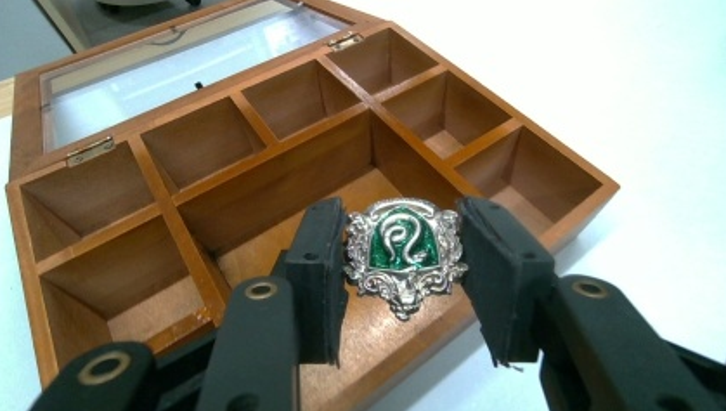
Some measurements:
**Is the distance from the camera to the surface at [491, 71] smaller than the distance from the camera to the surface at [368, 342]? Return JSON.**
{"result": false}

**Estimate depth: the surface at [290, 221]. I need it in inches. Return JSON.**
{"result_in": 9.4}

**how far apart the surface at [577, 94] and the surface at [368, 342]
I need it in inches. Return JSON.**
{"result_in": 10.4}

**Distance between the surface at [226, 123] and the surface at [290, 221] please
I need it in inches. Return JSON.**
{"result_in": 3.0}

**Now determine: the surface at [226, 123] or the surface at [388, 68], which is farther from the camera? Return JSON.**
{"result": "surface at [388, 68]"}

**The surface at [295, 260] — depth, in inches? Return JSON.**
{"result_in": 2.8}

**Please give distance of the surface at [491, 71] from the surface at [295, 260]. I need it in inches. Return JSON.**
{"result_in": 12.4}

